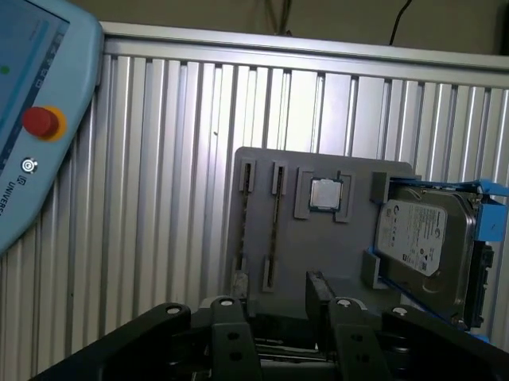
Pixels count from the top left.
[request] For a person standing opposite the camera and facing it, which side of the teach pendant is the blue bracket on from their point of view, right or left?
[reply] left
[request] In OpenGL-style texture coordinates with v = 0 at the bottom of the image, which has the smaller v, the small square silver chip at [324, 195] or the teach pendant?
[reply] the small square silver chip
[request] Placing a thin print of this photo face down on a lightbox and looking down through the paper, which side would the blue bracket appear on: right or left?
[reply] left
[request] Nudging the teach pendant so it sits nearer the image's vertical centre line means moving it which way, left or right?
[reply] right
